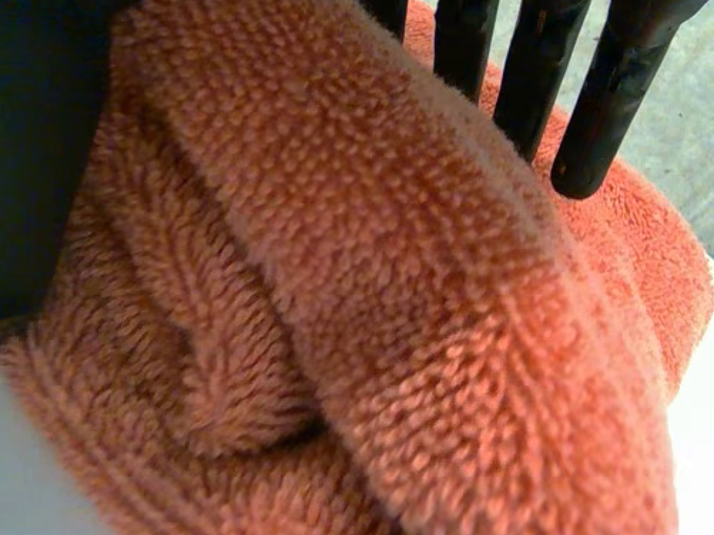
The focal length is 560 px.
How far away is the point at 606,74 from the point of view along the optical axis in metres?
0.114

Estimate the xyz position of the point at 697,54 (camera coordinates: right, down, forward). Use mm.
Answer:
(352, -220, 568)

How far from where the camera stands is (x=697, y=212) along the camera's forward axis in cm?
57.5

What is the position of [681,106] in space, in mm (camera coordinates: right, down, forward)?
(341, -170, 579)

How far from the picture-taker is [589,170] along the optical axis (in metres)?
0.128

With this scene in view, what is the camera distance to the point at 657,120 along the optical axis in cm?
59.5

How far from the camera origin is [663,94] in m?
0.591

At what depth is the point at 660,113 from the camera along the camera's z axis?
594 millimetres

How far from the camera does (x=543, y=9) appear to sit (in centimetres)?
11.6

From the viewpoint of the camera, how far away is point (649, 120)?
1.974 ft

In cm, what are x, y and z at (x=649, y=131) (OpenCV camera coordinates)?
(31.8, -14.8, 60.2)

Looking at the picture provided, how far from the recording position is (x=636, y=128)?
61.0 cm
